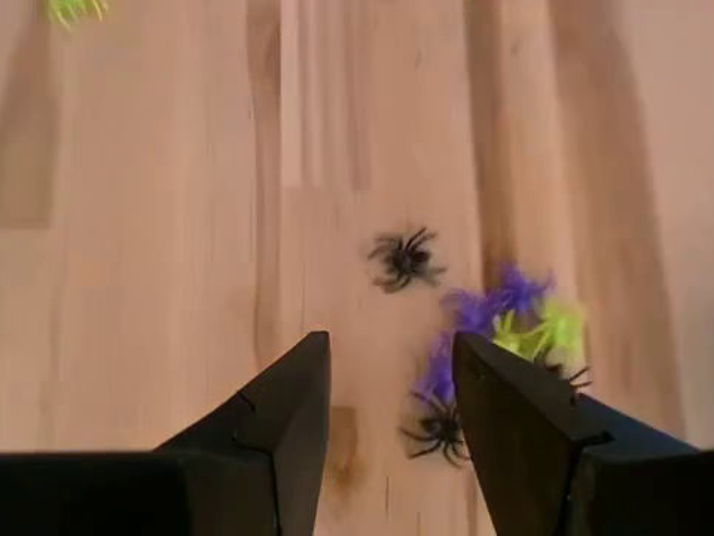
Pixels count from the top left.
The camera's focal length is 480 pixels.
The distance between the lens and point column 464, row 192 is 22.0 cm.
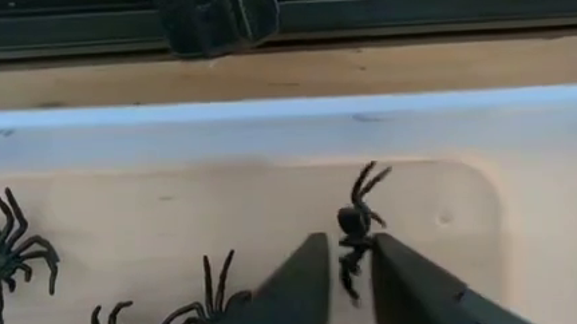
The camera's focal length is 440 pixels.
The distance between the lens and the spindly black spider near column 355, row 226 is 11.2 cm.
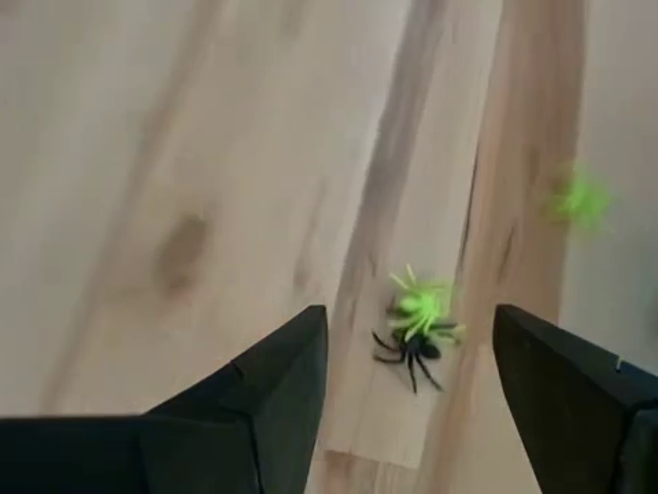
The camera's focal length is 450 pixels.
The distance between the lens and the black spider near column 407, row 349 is 16.8 cm.
